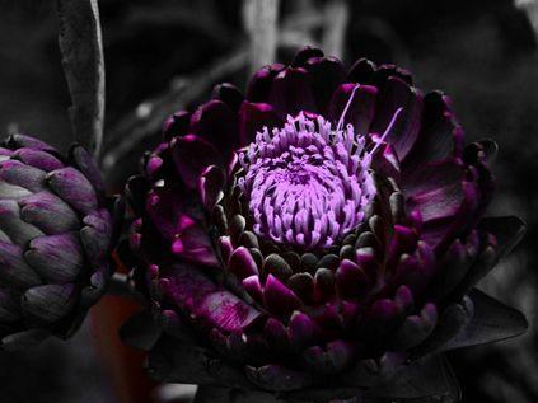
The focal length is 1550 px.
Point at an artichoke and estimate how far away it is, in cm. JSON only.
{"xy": [314, 251], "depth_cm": 55.3}
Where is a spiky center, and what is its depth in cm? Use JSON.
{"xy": [307, 182], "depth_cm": 56.2}
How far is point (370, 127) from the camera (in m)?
0.563
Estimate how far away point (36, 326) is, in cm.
56.7
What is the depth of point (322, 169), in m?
0.563
